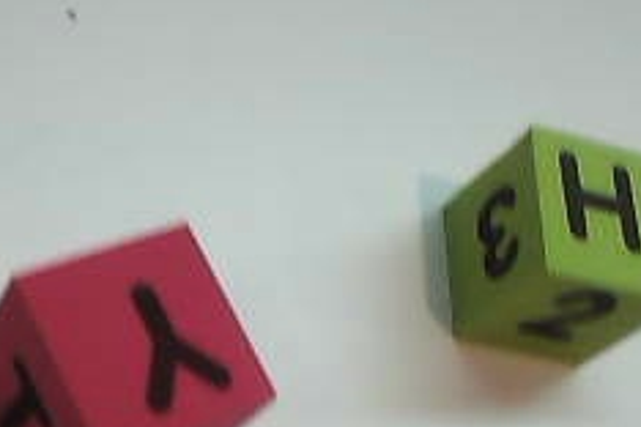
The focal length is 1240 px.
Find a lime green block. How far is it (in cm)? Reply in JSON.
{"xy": [560, 234], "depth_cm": 36.6}
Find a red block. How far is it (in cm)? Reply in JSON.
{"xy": [110, 365], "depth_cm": 28.6}
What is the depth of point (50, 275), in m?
0.289
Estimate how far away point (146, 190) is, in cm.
37.3
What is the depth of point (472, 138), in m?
0.440
